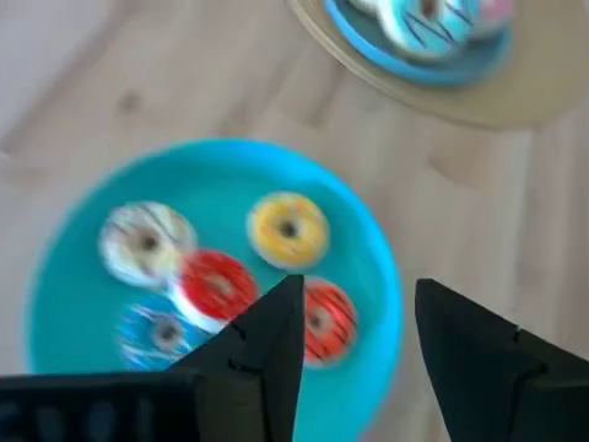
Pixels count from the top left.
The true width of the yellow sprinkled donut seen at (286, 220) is five centimetres.
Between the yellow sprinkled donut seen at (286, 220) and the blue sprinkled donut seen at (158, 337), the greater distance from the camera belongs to the yellow sprinkled donut.
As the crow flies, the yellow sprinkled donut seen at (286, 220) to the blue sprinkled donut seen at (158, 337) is ten centimetres.
